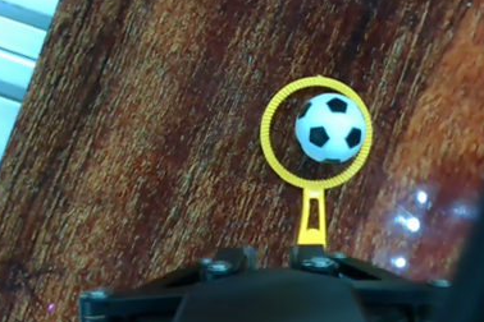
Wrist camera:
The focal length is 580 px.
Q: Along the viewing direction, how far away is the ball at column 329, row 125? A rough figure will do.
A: It's roughly 28 centimeters from the lens.
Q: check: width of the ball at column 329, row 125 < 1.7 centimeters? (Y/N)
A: N
